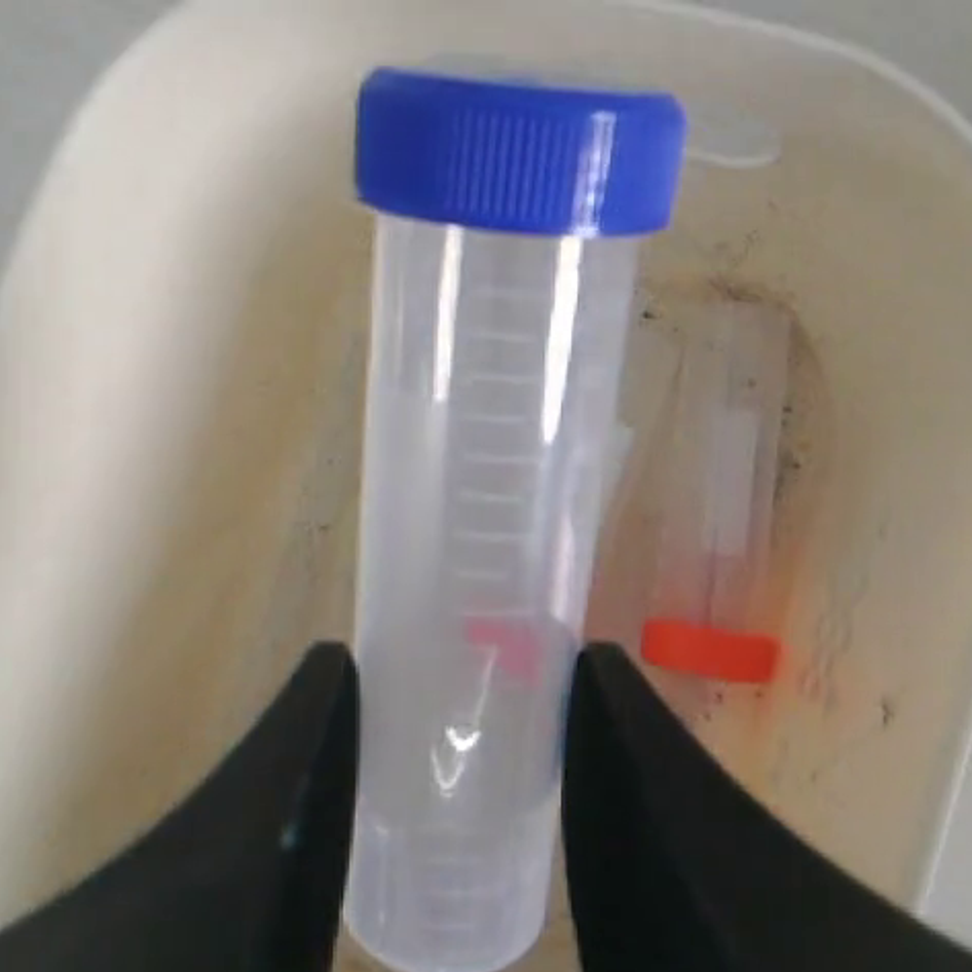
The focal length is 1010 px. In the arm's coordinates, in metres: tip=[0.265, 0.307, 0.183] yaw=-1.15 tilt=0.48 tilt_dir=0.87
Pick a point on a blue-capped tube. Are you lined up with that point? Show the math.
Blue-capped tube: pixel (496, 455)
Going straight down, the gripper lands at: (465, 718)
Error right in the image ≈ 0.006 m
Error up in the image ≈ 0.030 m
Image right, in the arm's axes = (cos(yaw), sin(yaw)) = (cos(-1.15), sin(-1.15)) = (0.408, -0.913)
Image up, in the arm's axes = (-sin(yaw), cos(yaw)) = (0.913, 0.408)
Move = error right * image right + error up * image up = 0.006 * (0.408, -0.913) + 0.030 * (0.913, 0.408) = (0.030, 0.007) m
Target = tip + move = (0.265, 0.307) + (0.030, 0.007) = (0.295, 0.314) m
Distance to move = sqrt(0.030^2 + 0.007^2) = 0.031 m
Lined up (within 0.02 m)? 0.031 >= 0.02, so no
